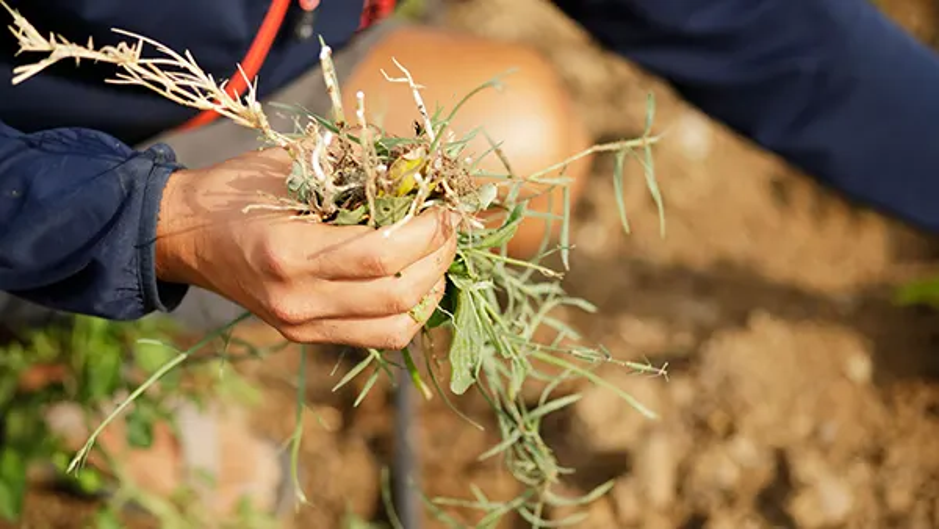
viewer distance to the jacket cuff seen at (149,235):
31.2 inches
